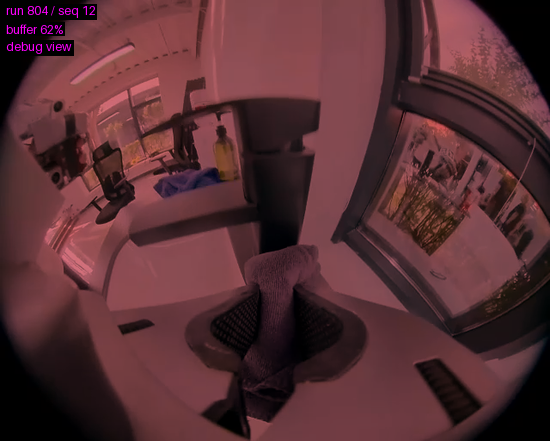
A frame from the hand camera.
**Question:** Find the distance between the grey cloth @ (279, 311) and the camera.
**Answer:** 9.1 centimeters.

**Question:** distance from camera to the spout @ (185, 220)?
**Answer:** 7.9 centimeters.

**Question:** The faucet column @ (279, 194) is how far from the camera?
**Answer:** 8.3 centimeters.

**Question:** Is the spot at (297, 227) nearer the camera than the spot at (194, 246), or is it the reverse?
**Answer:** The spot at (297, 227).

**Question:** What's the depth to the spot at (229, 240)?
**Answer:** 22.4 centimeters.

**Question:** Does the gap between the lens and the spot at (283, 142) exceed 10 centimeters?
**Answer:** No.

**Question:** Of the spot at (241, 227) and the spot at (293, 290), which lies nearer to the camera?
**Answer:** The spot at (293, 290).

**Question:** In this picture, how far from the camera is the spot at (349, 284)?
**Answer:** 47.1 centimeters.

